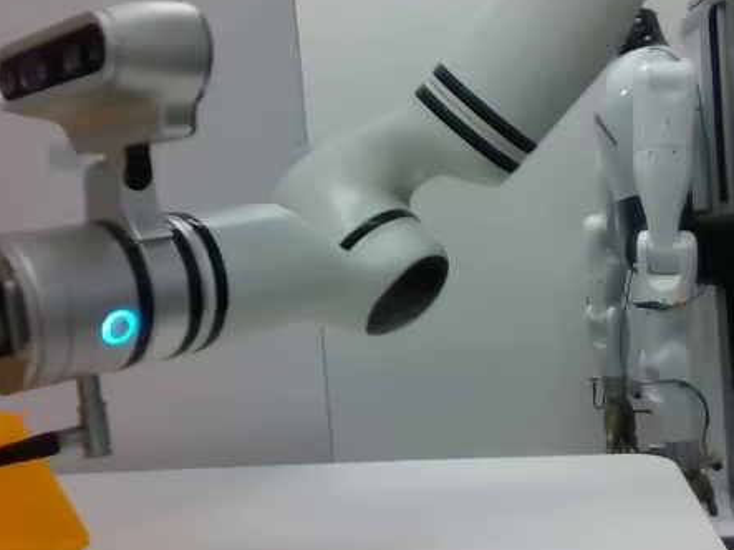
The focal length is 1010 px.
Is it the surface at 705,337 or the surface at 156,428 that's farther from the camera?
The surface at 705,337.
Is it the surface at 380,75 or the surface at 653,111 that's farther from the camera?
The surface at 380,75.
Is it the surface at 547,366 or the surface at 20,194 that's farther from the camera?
The surface at 547,366.
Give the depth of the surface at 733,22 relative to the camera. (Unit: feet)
It's 6.3 feet away.
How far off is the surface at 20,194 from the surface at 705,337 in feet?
roughly 4.8 feet
